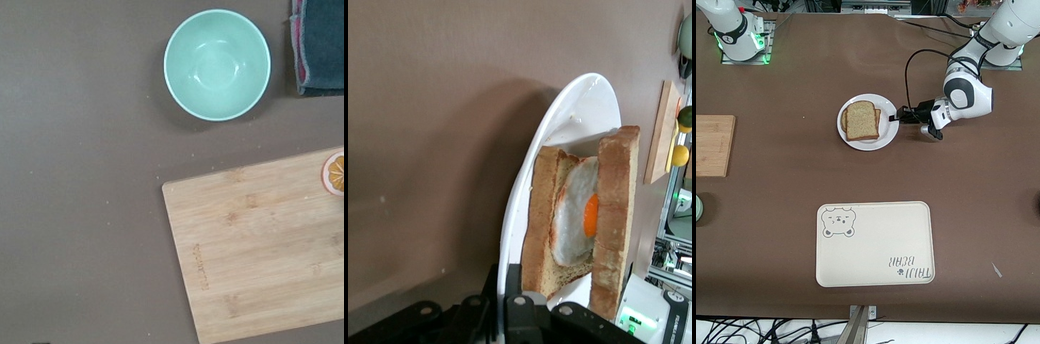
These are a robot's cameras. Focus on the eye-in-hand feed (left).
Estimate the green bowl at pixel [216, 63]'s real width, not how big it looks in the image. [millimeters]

121 mm

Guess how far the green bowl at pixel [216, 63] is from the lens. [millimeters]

500 mm

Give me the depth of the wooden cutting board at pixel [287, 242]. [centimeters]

55 cm

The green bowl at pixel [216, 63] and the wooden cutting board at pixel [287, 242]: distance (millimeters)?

247 mm

